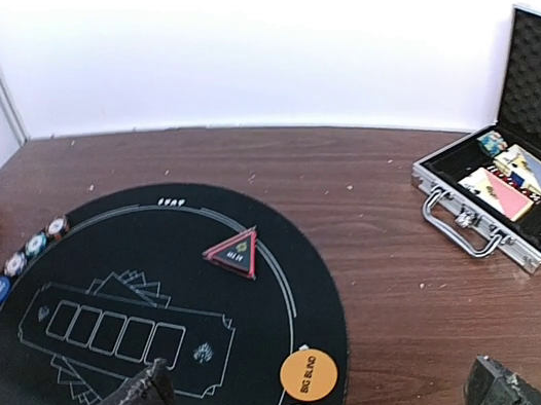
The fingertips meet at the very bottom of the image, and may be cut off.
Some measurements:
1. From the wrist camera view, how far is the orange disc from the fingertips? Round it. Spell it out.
twenty centimetres
